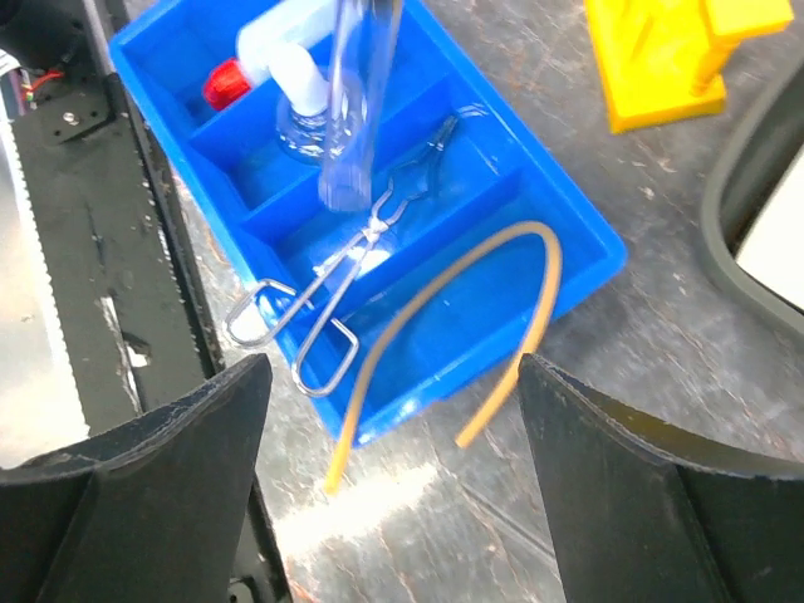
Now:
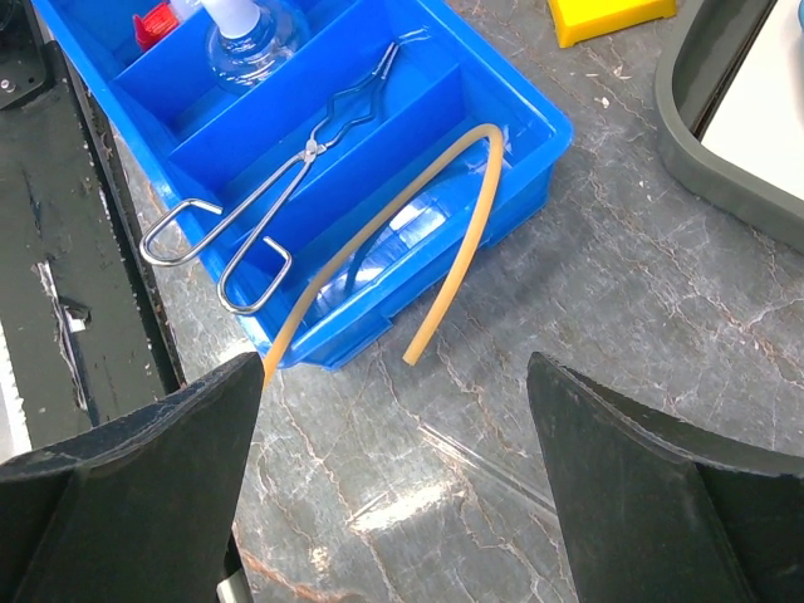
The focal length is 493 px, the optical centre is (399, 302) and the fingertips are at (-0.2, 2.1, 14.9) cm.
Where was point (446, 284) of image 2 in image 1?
[503, 381]
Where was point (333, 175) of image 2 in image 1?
[396, 259]
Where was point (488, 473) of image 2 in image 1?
[517, 532]
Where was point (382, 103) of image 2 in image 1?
[438, 177]
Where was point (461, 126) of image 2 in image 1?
[513, 206]
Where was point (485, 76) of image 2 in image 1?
[546, 184]
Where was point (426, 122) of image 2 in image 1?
[483, 208]
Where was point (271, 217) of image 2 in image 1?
[340, 300]
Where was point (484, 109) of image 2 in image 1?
[538, 204]
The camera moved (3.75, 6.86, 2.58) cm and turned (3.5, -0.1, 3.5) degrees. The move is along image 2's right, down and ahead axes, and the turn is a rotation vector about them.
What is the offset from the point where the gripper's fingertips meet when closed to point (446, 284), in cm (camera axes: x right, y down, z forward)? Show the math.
Match in image 1: (503, 381)
Lens distortion: small
Corrected for the turn = (503, 381) rotated by (-3.5, 0.1, -3.5) degrees = (511, 406)
Disparity in y = 406 − 284 = 122 px
Pixels from centre = 406 − 302 = 104 px
Depth = (focal length × move down − pixels from centre × move ahead) ÷ disparity = (493 × 6.86 − 104 × 2.58) ÷ 122 = (3381.98 − 268.32) ÷ 122 = 3113.66 ÷ 122 = 25.5 cm
Right of the camera = (x − centre x) × depth ÷ focal length = (446 − 399) × 25.5 ÷ 493 = 2.4 cm
Down from the camera = (y − centre y) × depth ÷ focal length = (284 − 302) × 25.5 ÷ 493 = -0.9 cm
Offset = (right, down, depth) − fingertips = (2.4, -0.9, 25.5) − (-0.2, 2.1, 14.9) = (2.6, -3.0, 10.6) cm
Between the fingers? no
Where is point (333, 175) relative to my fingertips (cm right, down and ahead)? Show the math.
Match in image 1: (396, 259)
Lens distortion: small
Corrected for the turn = (396, 259) rotated by (-3.5, 0.1, -3.5) degrees = (395, 289)
Disparity in y = 289 − 175 = 114 px
Pixels from centre = 289 − 302 = -13 px
Depth = (focal length × move down − pixels from centre × move ahead) ÷ disparity = (493 × 6.86 − (-13) × 2.58) ÷ 114 = (3381.98 − (-33.54)) ÷ 114 = 3415.52 ÷ 114 = 30.0 cm
Right of the camera = (x − centre x) × depth ÷ focal length = (333 − 399) × 30.0 ÷ 493 = -4.0 cm
Down from the camera = (y − centre y) × depth ÷ focal length = (175 − 302) × 30.0 ÷ 493 = -7.7 cm
Offset = (right, down, depth) − fingertips = (-4.0, -7.7, 30.0) − (-0.2, 2.1, 14.9) = (-3.8, -9.8, 15.1) cm
Between the fingers? no
